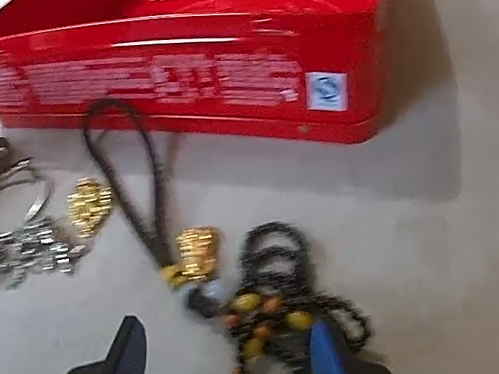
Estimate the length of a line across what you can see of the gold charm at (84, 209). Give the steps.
True size ≈ 2.4 cm
Edge pixels: (73, 226), (103, 184)
Size in the image = √((103 - 73)² + (226 - 184)²) = 52 px
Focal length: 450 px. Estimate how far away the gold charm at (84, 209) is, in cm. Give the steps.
Distance = focal length · true size / size in the image = 450 · 2.4 / 52 = 20.8 cm
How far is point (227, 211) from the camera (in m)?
0.190
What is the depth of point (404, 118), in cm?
21.0
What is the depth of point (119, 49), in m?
0.198
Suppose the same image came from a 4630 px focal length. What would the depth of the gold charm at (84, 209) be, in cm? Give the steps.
Distance = focal length · true size / size in the image = 4630 · 2.4 / 52 = 213.7 cm
